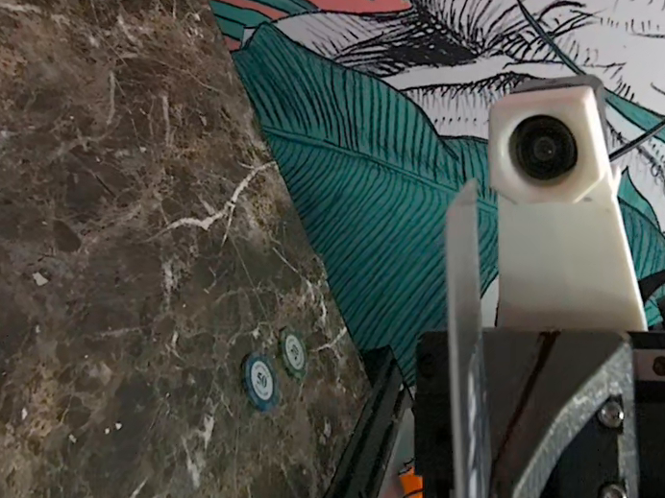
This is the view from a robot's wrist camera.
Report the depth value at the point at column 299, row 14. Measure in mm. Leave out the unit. 679
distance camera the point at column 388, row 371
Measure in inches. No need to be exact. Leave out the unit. 29
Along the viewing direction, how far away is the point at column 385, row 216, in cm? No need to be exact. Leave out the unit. 71
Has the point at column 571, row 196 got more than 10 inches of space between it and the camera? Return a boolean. false
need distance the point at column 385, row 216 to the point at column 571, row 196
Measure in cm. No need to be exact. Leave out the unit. 52
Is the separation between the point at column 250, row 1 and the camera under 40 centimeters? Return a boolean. false
